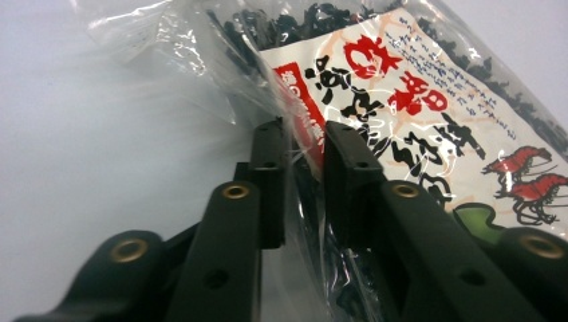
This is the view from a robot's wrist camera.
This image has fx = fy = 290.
Q: Need depth of pixel [507, 255] from the camera. Reply in plain English.
A: It's roughly 5.6 centimeters from the lens.
Q: Need depth of pixel [519, 20] from the camera. Reply in plain English.
A: It's roughly 20.1 centimeters from the lens.
Q: Need depth of pixel [521, 219] from the camera. Reply in plain English.
A: It's roughly 9.6 centimeters from the lens.
